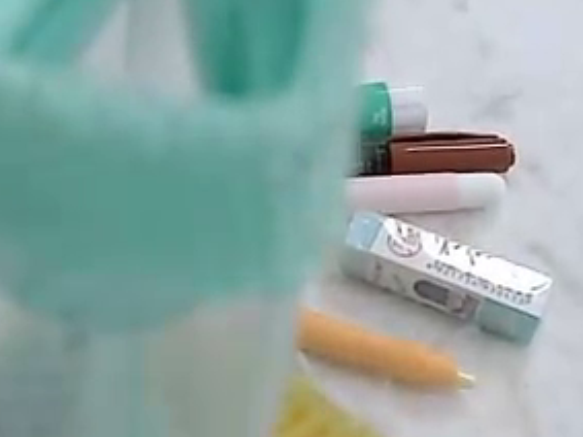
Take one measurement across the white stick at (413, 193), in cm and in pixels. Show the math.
True size ~ 5.2 cm
Opposite edges: (347, 193), (505, 193)
Size in pixels = 505 - 347 = 158 px
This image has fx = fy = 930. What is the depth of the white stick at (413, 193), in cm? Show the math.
Depth = focal length * true size / size in pixels = 930 * 5.2 / 158 = 30.6 cm
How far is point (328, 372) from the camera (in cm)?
27.2
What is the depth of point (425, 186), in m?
0.312
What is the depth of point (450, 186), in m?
0.311
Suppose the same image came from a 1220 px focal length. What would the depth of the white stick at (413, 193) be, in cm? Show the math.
Depth = focal length * true size / size in pixels = 1220 * 5.2 / 158 = 40.2 cm
